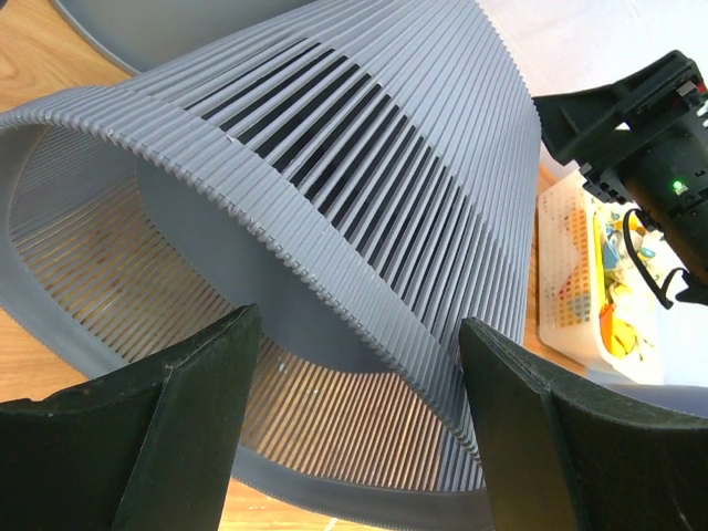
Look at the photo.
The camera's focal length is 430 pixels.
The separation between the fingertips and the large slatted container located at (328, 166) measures 54 mm.
